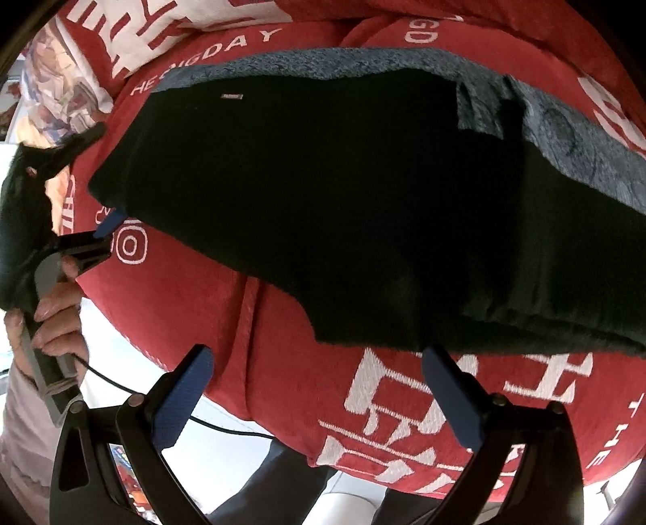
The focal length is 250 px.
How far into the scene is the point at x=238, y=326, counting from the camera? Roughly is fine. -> ~21 cm
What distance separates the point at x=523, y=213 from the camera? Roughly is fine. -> ~8 cm
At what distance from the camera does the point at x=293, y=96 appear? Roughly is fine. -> ~16 cm
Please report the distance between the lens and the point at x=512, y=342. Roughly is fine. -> ~11 cm
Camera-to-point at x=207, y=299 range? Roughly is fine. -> ~21 cm
